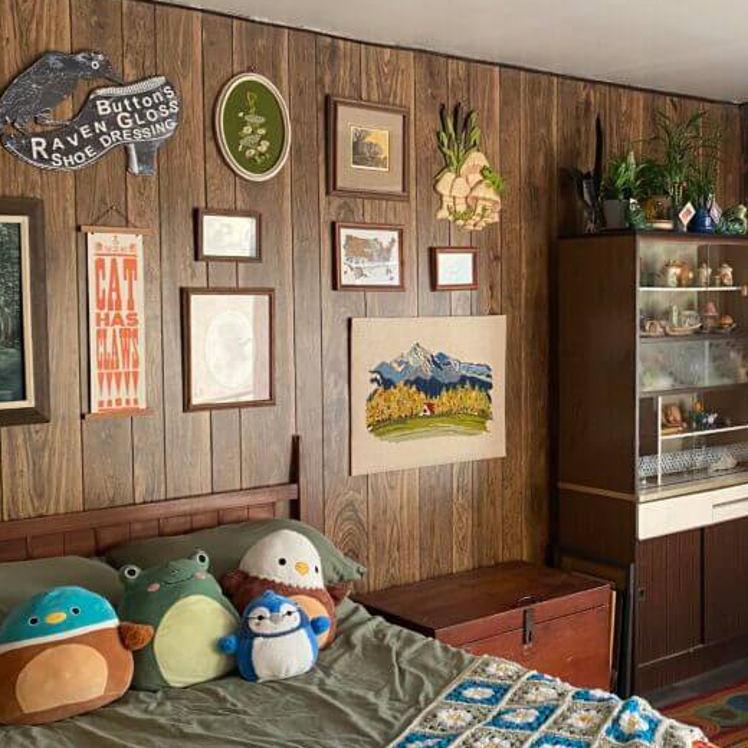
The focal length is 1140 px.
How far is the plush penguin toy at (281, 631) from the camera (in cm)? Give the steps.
Opposite edges: (240, 621), (318, 660)
Actual size ≈ 24.5 cm
Size in the image = √((318 - 240)² + (660 - 621)²) = 87 px
Distance from the camera = focal length × actual size / size in the image = 1140 × 24.5 / 87 = 321.0 cm
